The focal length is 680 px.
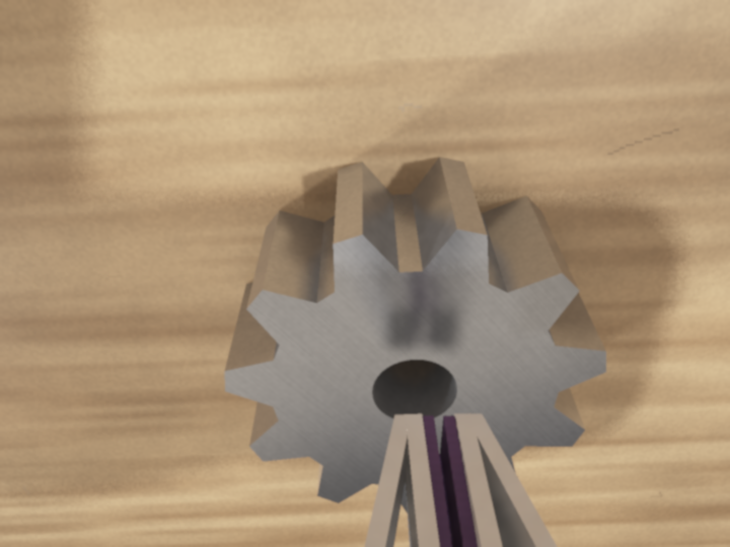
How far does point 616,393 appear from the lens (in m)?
0.124

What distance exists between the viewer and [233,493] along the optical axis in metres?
0.139

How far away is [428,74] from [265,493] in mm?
91

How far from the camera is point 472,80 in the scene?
0.302 feet

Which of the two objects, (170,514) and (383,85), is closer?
(383,85)

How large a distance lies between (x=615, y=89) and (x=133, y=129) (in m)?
0.067

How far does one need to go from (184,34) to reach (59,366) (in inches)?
2.54

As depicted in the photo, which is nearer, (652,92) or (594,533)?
(652,92)

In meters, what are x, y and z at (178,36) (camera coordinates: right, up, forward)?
(-0.024, 0.031, 0.089)

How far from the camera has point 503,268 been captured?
0.090 m

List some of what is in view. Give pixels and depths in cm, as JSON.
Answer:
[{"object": "gear", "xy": [405, 312], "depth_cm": 8.7}]

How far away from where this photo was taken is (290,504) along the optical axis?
0.462ft

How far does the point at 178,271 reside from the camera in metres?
0.109

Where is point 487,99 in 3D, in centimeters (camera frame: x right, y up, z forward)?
(1.7, 2.4, 9.4)

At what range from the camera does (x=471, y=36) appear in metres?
0.089

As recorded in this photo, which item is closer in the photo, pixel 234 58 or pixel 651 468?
pixel 234 58

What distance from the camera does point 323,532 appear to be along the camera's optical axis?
146mm
